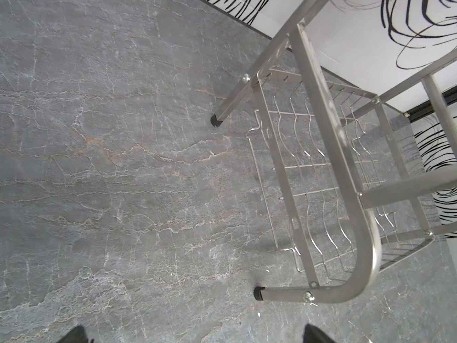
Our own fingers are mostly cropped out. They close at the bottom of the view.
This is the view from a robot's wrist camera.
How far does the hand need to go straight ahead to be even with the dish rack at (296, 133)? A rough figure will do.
360 mm
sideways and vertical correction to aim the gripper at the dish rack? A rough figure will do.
right 183 mm, then up 8 mm
